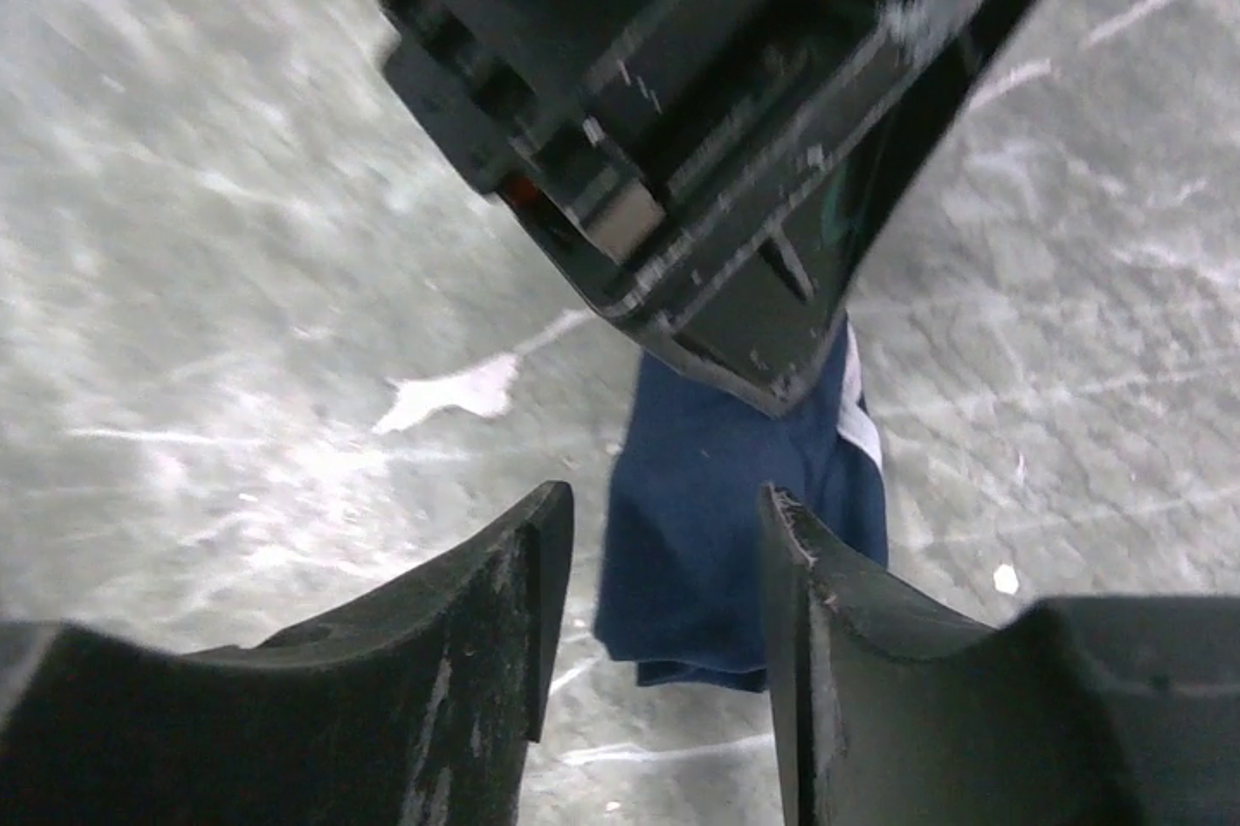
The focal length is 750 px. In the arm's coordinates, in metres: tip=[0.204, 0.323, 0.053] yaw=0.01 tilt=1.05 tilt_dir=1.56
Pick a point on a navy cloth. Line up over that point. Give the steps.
Navy cloth: pixel (677, 620)
Going straight down, the gripper lands at: (665, 503)
Gap right in the image ≈ 0.002 m
Gap up in the image ≈ -0.023 m
Image right, in the arm's axes = (cos(yaw), sin(yaw)) = (cos(0.01), sin(0.01)) = (1.000, 0.010)
Image up, in the arm's axes = (-sin(yaw), cos(yaw)) = (-0.010, 1.000)
Move = gap right × image right + gap up × image up = 0.002 × (1.000, 0.010) + (-0.023) × (-0.010, 1.000) = (0.002, -0.023) m
Goal = tip + move = (0.204, 0.323) + (0.002, -0.023) = (0.206, 0.300) m
Length of the move = √(0.002² + (-0.023)²) = 0.023 m
Lined up before the move (within 0.02 m)? 0.023 ≥ 0.02, so no
